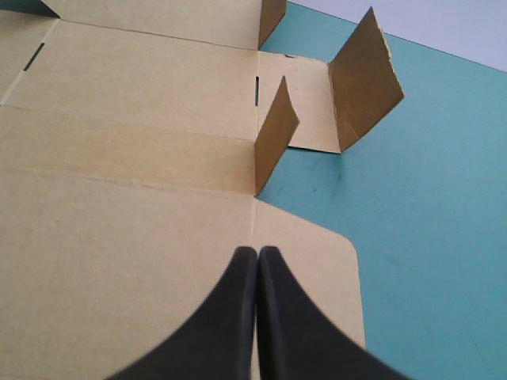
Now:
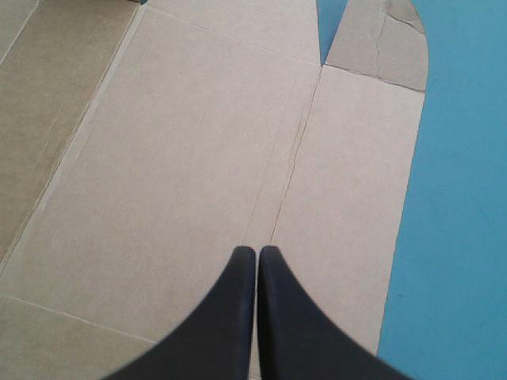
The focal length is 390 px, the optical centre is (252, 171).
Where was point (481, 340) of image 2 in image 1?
out of view
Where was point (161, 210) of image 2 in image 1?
[163, 276]
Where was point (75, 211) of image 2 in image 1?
[82, 263]
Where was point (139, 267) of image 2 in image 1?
[130, 328]
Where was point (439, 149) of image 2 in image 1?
[429, 268]
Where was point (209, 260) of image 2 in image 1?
hidden
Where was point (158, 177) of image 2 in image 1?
[167, 245]
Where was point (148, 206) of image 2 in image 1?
[152, 270]
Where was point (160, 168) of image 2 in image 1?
[171, 237]
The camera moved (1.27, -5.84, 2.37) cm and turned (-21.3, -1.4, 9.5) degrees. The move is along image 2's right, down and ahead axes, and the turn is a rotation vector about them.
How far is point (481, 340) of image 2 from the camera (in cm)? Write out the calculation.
In image 1: out of view, so can't triangulate
Depth by eye: about 30.1 cm
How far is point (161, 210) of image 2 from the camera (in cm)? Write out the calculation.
In image 1: (163, 276)
Lens distortion: small
Corrected for the turn = (163, 276) rotated by (21.3, 1.4, -9.5) degrees = (182, 141)
Parallax in y = 141 - 210 = -69 px
Pixels from centre = 141 - 171 = -30 px
Depth = (focal length * move down - pixels from centre * move ahead) / parallax = (390 * (-5.84) - (-30) * 2.37) / (-69) = (-2277.6 - (-71.1)) / (-69) = -2206.5 / (-69) = 32.0 cm
